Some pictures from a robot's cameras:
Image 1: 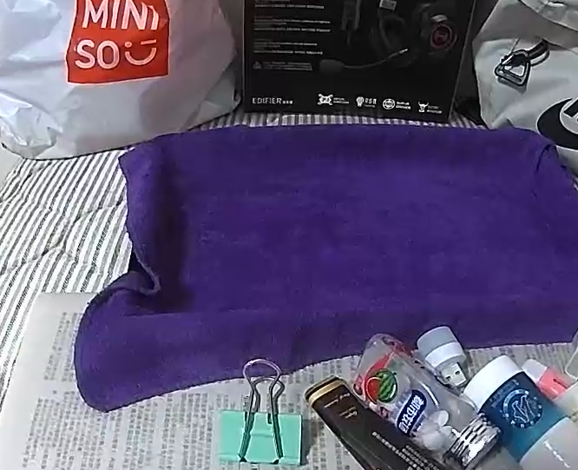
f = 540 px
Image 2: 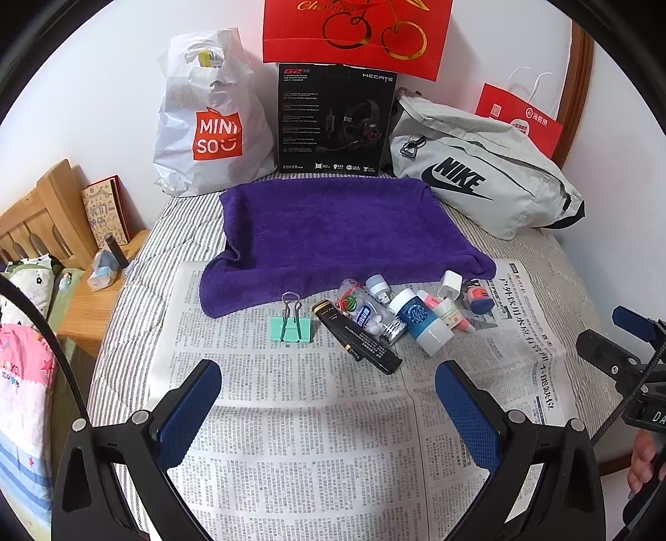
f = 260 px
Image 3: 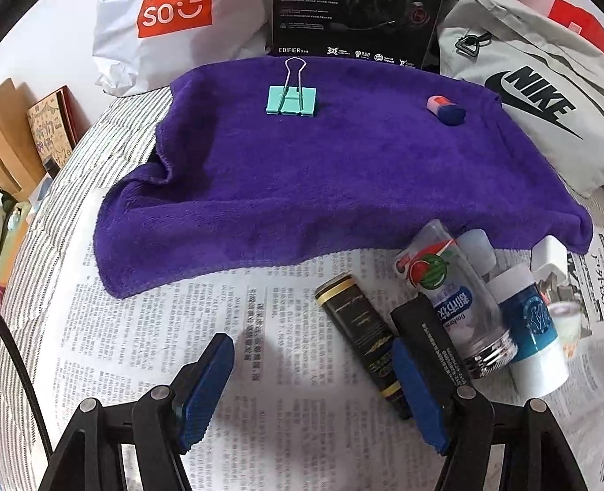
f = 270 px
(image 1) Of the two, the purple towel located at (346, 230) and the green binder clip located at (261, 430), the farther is the purple towel.
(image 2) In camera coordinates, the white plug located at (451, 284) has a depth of 11.7 inches.
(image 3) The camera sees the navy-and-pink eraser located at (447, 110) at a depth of 8.7 inches.
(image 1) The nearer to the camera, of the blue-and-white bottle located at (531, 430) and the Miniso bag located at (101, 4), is the blue-and-white bottle.
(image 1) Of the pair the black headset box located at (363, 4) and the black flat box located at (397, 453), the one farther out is the black headset box.
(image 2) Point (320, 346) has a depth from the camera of 10.4 inches.
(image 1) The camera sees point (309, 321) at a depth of 11.1 inches.
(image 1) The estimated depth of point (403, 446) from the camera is 9.3 inches.
